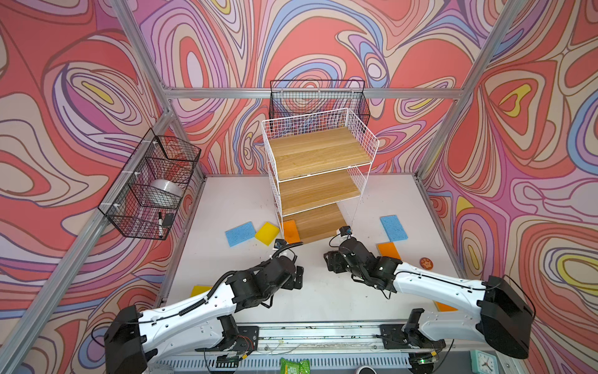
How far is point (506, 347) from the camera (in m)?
0.426
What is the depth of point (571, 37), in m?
0.573
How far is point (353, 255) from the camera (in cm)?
62.8
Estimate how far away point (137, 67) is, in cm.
79.8
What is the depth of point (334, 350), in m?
0.732
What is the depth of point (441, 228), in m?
1.084
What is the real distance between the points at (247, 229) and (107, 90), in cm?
65.3
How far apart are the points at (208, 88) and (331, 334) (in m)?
1.030
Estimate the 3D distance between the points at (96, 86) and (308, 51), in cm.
67.5
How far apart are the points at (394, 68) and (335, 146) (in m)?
0.446
